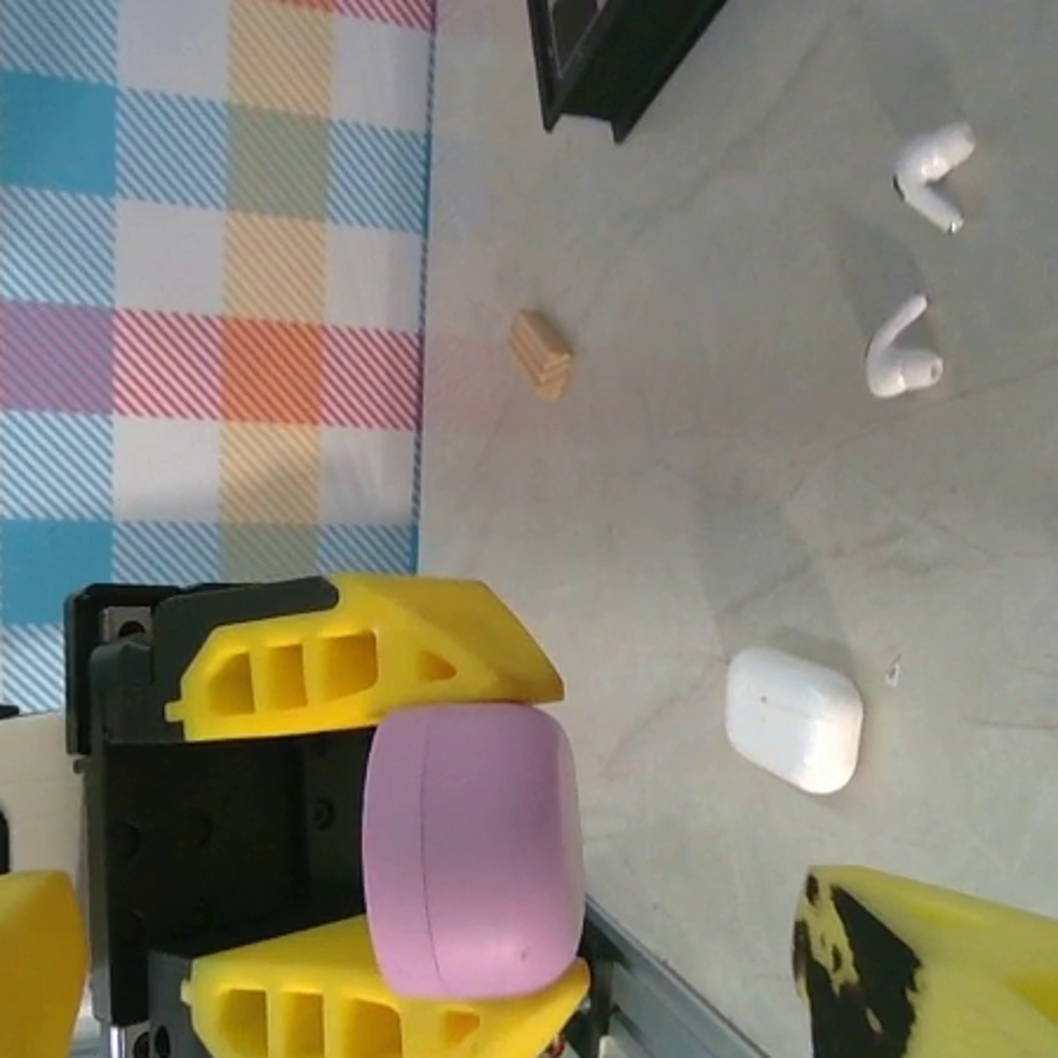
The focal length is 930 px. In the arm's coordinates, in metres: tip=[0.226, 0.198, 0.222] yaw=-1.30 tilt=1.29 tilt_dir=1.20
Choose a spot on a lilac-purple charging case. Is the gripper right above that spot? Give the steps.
Lilac-purple charging case: pixel (471, 788)
Where the gripper would land: right of the image
Error right in the image ≈ -0.020 m
Error up in the image ≈ 0.011 m
Image right, in the arm's axes = (cos(yaw), sin(yaw)) = (cos(-1.30), sin(-1.30)) = (0.267, -0.964)
Image up, in the arm's axes = (-sin(yaw), cos(yaw)) = (0.964, 0.267)
Move = error right × image right + error up × image up = -0.020 × (0.267, -0.964) + 0.011 × (0.964, 0.267) = (0.005, 0.022) m
Goal = tip + move = (0.226, 0.198) + (0.005, 0.022) = (0.231, 0.220) m
Length of the move = √(0.005² + 0.022²) = 0.023 m
Lined up (within 0.02 m)? 0.023 ≥ 0.02, so no
